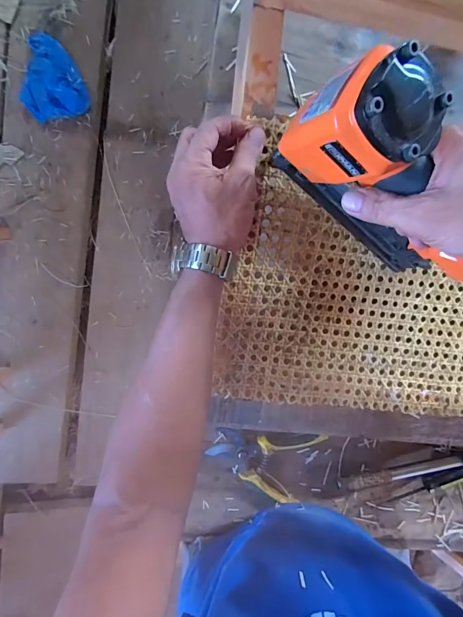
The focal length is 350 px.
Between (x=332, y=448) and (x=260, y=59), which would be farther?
(x=332, y=448)

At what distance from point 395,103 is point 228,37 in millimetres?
357

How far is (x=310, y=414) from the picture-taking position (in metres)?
0.465

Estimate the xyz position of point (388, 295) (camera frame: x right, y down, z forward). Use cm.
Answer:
(18.7, -1.5, 41.8)

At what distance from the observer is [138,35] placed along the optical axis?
1083 millimetres

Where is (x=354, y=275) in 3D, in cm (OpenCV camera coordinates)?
(14.2, -3.9, 40.5)

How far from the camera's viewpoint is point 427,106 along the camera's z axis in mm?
200

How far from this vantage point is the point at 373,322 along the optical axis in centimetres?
42.3

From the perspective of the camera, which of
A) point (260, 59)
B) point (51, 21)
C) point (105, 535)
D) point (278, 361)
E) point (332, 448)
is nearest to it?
point (105, 535)

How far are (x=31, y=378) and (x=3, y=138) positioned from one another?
78.6 centimetres

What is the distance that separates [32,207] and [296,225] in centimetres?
107.9

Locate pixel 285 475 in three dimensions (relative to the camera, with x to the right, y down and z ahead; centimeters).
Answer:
(8.9, 27.5, 57.9)

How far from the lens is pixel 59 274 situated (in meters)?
1.187

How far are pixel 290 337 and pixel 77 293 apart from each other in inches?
39.56

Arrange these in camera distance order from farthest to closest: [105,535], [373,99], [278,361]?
[278,361] → [105,535] → [373,99]

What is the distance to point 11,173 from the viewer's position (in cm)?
112.2

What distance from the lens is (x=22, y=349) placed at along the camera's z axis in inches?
47.43

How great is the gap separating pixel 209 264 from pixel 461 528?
701 millimetres

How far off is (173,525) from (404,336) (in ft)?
1.074

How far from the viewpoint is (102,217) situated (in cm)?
116.2

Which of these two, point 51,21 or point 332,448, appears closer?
point 332,448

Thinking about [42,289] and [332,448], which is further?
[42,289]

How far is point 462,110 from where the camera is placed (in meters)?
0.503
